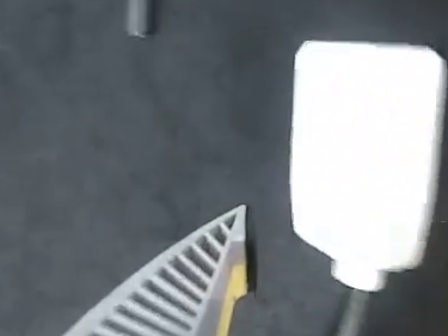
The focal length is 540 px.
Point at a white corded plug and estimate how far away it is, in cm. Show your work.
Location: (368, 101)
Edges: (359, 288), (372, 44)
Size in pixels = √((372 - 359)² + (288 - 44)²) = 244 px
Actual size ≈ 5.1 cm
Distance = focal length · actual size / size in pixels = 540 · 5.1 / 244 = 11.3 cm
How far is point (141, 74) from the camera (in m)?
0.15
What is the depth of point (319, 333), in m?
0.15
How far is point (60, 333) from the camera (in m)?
0.16
